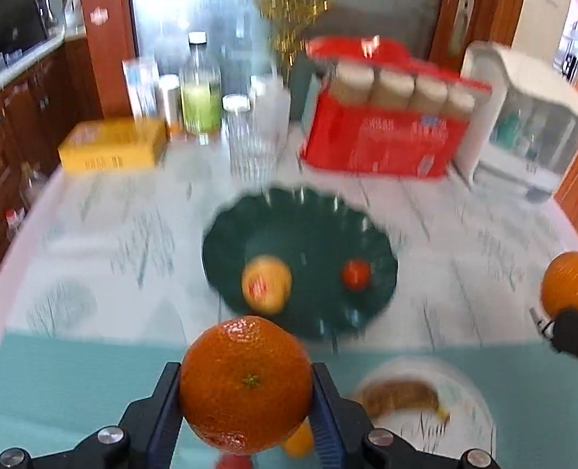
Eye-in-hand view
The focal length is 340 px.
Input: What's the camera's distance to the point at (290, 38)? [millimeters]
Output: Roughly 600 millimeters from the viewpoint.
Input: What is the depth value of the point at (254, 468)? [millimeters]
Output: 254 millimeters from the camera.
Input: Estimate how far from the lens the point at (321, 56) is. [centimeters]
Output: Roughly 42.5 centimeters from the viewpoint.
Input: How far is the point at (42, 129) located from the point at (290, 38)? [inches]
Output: ~60.5 inches
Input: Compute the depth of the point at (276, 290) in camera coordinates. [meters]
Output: Looks like 0.341 meters.
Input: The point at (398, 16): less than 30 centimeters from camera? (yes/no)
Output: No
